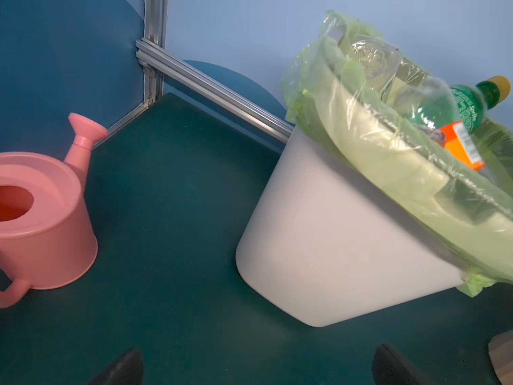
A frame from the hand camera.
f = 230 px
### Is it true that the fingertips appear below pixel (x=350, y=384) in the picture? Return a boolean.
false

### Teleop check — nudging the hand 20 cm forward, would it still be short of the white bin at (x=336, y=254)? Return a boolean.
false

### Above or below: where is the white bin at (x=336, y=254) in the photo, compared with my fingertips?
above

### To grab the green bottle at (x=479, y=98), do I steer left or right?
right

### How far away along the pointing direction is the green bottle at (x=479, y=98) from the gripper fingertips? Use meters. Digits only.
0.212

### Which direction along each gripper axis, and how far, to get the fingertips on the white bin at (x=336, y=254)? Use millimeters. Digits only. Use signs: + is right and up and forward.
(+83, -43, +129)

